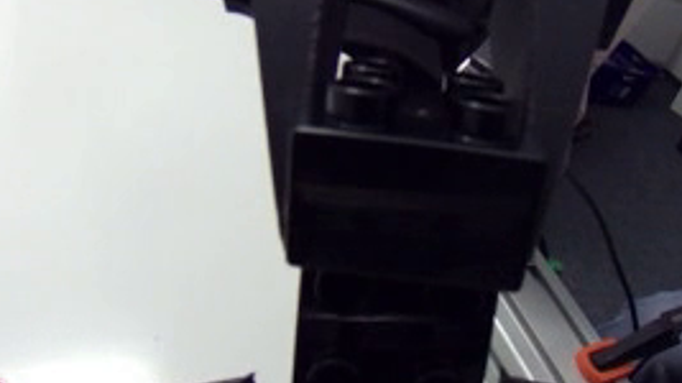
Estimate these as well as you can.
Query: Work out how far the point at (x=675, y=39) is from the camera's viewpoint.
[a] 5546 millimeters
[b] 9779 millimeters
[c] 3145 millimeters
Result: c
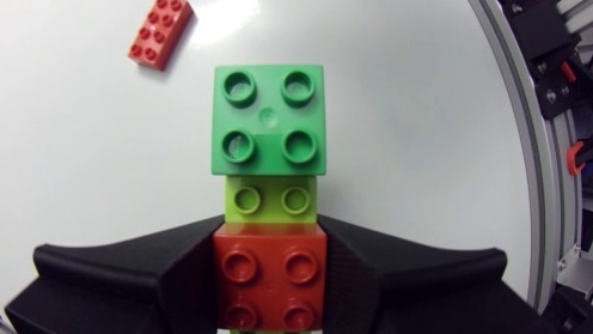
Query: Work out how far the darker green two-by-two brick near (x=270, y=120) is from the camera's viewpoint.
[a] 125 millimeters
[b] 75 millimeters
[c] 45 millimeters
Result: b
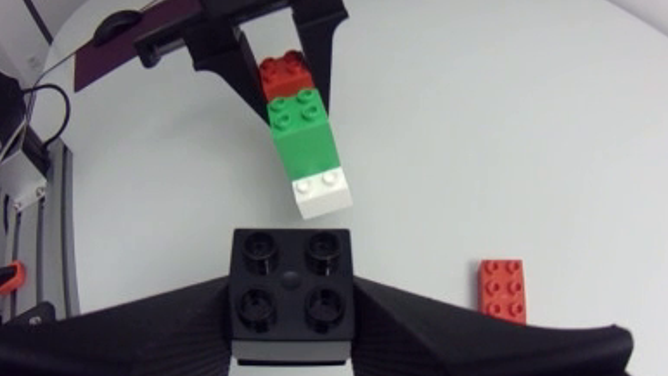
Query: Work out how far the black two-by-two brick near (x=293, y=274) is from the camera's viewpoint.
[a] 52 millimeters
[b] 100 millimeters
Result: b
